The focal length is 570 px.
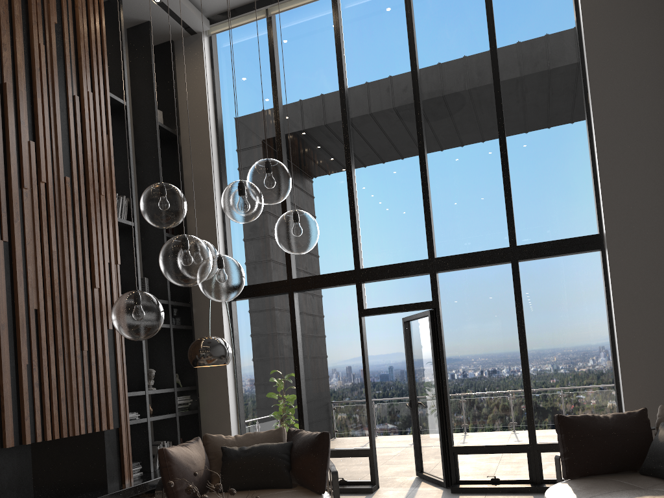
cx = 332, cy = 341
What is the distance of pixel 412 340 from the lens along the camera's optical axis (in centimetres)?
695

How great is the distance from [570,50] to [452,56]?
1215 millimetres

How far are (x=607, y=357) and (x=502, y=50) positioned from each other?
136 inches

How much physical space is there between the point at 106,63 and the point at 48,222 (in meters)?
2.00

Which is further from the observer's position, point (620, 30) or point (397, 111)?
point (397, 111)

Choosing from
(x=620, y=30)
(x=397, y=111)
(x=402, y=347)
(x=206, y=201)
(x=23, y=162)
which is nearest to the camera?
(x=23, y=162)

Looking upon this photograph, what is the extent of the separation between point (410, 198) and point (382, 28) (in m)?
2.03

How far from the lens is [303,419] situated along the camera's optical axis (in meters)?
6.72

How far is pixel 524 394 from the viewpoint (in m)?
5.85

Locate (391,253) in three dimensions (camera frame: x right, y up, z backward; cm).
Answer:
(68, 100, -649)

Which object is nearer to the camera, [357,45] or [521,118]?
[521,118]

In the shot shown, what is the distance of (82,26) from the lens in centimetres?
546

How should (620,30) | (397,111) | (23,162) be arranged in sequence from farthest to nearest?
1. (397,111)
2. (620,30)
3. (23,162)

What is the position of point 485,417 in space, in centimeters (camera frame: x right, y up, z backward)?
(164, -82, -609)

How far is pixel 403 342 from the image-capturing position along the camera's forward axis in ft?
79.6

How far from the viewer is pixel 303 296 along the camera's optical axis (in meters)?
6.86

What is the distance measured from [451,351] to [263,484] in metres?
2.59

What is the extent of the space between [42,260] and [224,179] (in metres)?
2.96

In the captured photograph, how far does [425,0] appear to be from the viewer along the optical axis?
21.0 feet

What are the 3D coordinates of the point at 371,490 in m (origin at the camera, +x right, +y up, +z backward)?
(0.43, -1.65, -6.26)

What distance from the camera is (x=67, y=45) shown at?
5292 mm

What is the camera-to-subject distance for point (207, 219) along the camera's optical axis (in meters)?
7.04

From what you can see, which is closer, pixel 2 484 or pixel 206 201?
pixel 2 484
